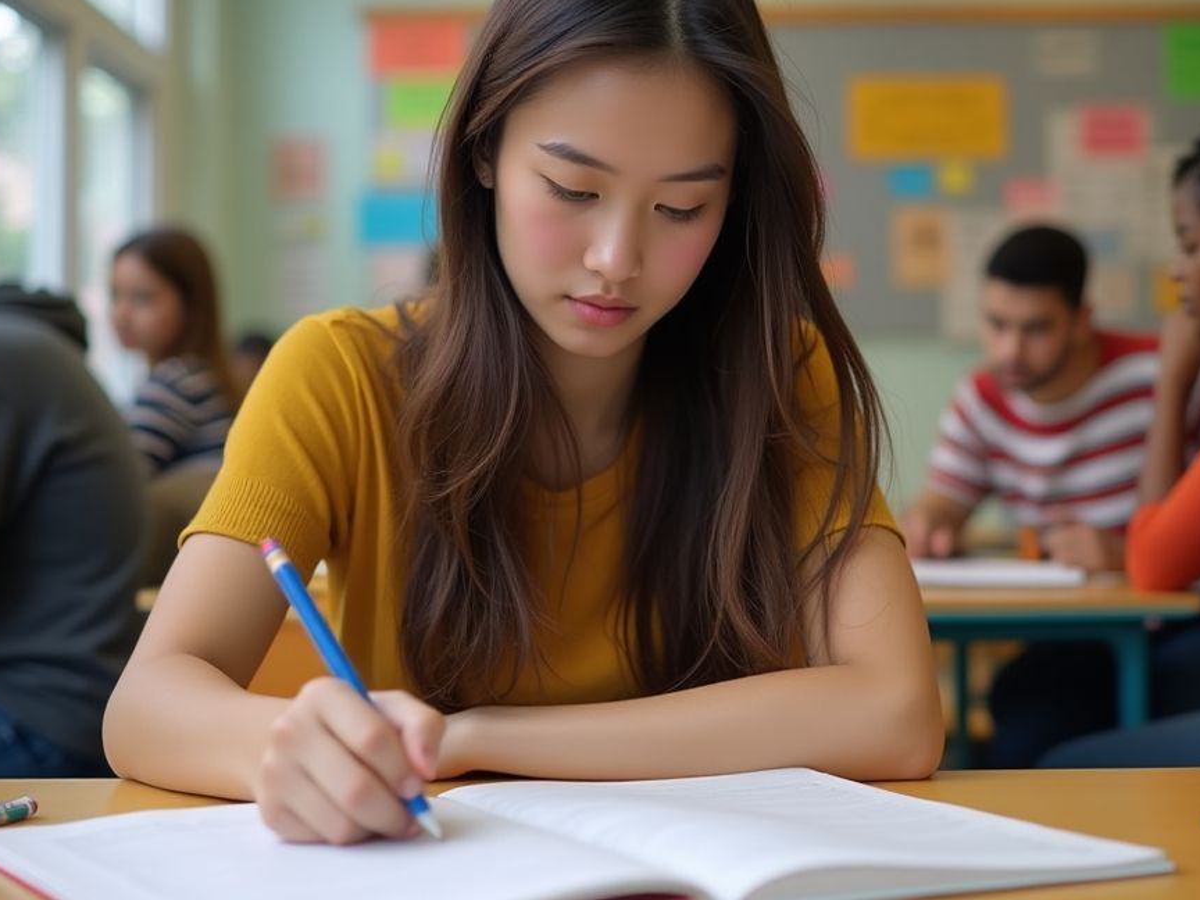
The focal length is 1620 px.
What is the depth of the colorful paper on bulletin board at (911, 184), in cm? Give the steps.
Edges: (887, 182), (934, 182)
Real span ≈ 16.3 cm
Span in the image = 934 - 887 = 47 px
Depth = focal length · real span / span in the image = 1620 · 16.3 / 47 = 561.8 cm
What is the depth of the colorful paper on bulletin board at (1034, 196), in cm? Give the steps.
Edges: (1003, 199), (1058, 198)
Real span ≈ 18.9 cm
Span in the image = √((1058 - 1003)² + (199 - 198)²) = 55 px
Depth = focal length · real span / span in the image = 1620 · 18.9 / 55 = 556.7 cm
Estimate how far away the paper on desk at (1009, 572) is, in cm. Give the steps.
Edges: (915, 574), (1083, 572)
Real span ≈ 26.0 cm
Span in the image = √((1083 - 915)² + (574 - 572)²) = 168 px
Depth = focal length · real span / span in the image = 1620 · 26.0 / 168 = 250.7 cm
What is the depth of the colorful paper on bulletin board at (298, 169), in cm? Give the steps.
Edges: (299, 137), (299, 201)
Real span ≈ 22.4 cm
Span in the image = 201 - 137 = 64 px
Depth = focal length · real span / span in the image = 1620 · 22.4 / 64 = 567.0 cm
